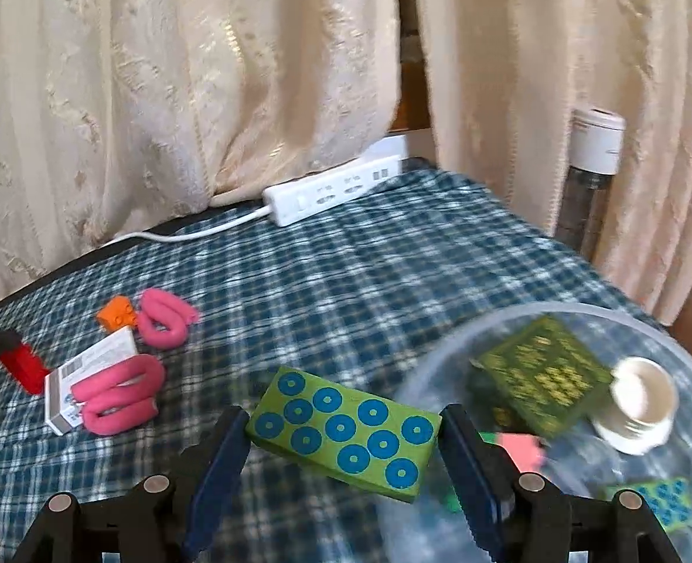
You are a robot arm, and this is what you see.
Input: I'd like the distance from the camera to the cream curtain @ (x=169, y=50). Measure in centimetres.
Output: 30.7 cm
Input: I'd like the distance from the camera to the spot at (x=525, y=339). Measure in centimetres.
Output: 19.0 cm
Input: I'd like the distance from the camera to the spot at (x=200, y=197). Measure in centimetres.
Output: 44.4 cm
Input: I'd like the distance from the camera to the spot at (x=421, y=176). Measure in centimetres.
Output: 46.6 cm
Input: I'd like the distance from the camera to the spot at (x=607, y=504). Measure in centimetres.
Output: 5.8 cm
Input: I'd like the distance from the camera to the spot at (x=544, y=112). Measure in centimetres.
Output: 40.8 cm
